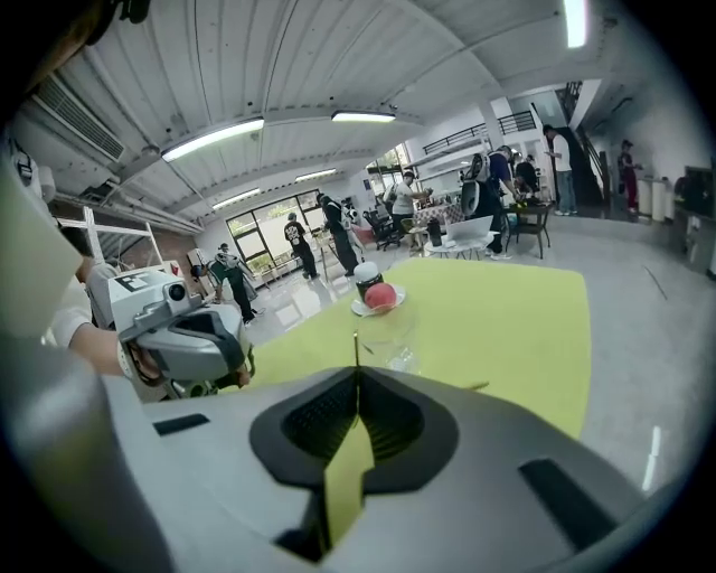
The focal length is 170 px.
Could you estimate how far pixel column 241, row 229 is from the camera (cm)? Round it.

398 cm

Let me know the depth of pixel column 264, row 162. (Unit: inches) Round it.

104 in

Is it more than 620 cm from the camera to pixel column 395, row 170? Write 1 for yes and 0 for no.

0

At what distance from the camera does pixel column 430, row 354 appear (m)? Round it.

0.26 m

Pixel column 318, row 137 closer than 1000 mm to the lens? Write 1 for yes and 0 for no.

0

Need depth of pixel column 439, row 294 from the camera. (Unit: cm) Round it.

39 cm

